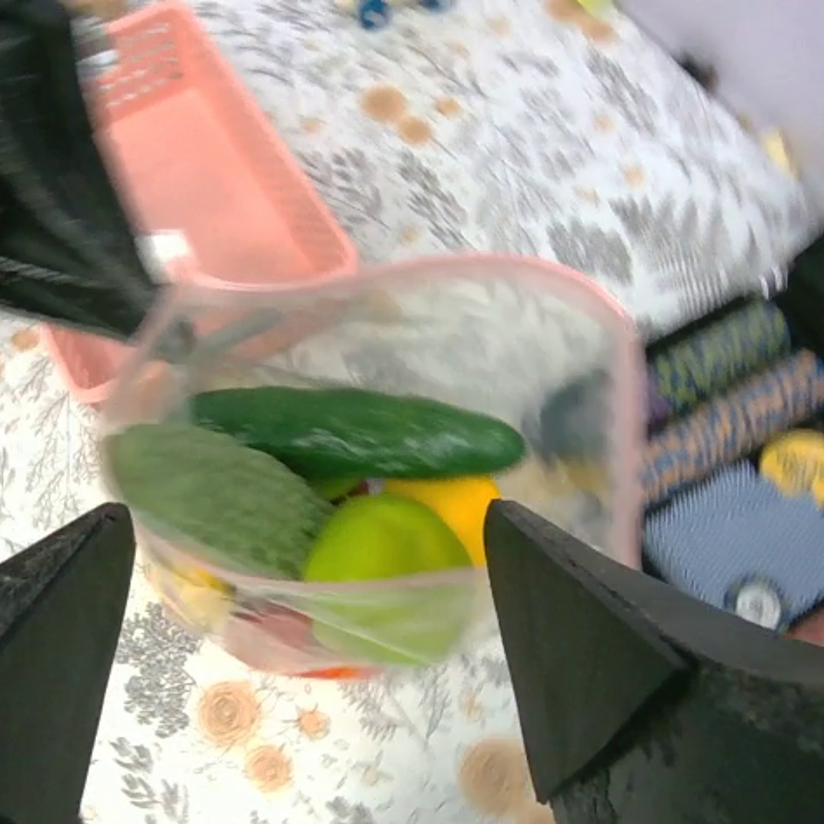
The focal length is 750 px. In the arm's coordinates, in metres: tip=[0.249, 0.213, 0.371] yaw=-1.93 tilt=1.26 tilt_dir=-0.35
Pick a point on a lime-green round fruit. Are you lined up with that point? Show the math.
Lime-green round fruit: pixel (388, 539)
Going straight down, the gripper lands at: (335, 663)
Error right in the picture ≈ 0.025 m
Error up in the picture ≈ 0.028 m
Picture right, in the arm's axes = (cos(yaw), sin(yaw)) = (cos(-1.93), sin(-1.93)) = (-0.352, -0.936)
Picture up, in the arm's axes = (-sin(yaw), cos(yaw)) = (0.936, -0.352)
Move = error right × picture right + error up × picture up = 0.025 × (-0.352, -0.936) + 0.028 × (0.936, -0.352) = (0.017, -0.033) m
Target = tip + move = (0.249, 0.213) + (0.017, -0.033) = (0.266, 0.180) m
Length of the move = √(0.017² + (-0.033)²) = 0.037 m
Lined up (within 0.02 m)? 0.037 ≥ 0.02, so no
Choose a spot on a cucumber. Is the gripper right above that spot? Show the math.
Cucumber: pixel (343, 433)
Going straight down, the gripper lands at: (335, 663)
Error right in the picture ≈ 0.008 m
Error up in the picture ≈ 0.064 m
Picture right, in the arm's axes = (cos(yaw), sin(yaw)) = (cos(-1.93), sin(-1.93)) = (-0.352, -0.936)
Picture up, in the arm's axes = (-sin(yaw), cos(yaw)) = (0.936, -0.352)
Move = error right × picture right + error up × picture up = 0.008 × (-0.352, -0.936) + 0.064 × (0.936, -0.352) = (0.057, -0.030) m
Target = tip + move = (0.249, 0.213) + (0.057, -0.030) = (0.306, 0.183) m
Length of the move = √(0.057² + (-0.030)²) = 0.064 m
Lined up (within 0.02 m)? 0.064 ≥ 0.02, so no
